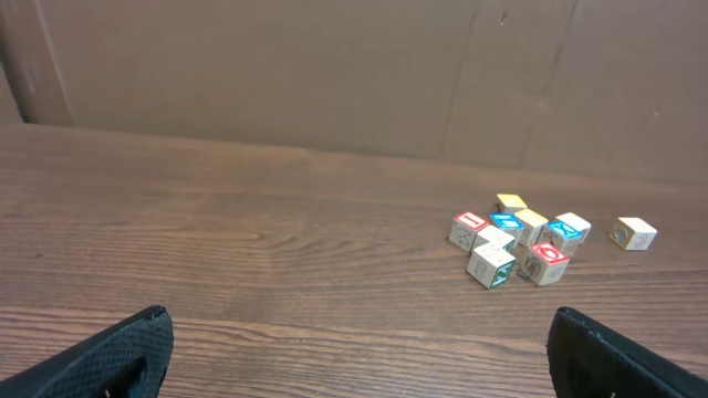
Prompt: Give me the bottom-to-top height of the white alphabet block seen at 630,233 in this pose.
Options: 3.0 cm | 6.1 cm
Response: 3.0 cm

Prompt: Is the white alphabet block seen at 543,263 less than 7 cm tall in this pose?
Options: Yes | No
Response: Yes

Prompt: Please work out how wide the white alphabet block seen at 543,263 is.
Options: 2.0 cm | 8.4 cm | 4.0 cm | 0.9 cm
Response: 4.0 cm

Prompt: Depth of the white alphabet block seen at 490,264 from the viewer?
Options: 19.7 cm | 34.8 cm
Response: 34.8 cm

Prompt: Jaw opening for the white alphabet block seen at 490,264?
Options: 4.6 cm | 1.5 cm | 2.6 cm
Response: 4.6 cm

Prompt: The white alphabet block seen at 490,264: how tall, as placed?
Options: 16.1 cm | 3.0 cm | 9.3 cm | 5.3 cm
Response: 3.0 cm

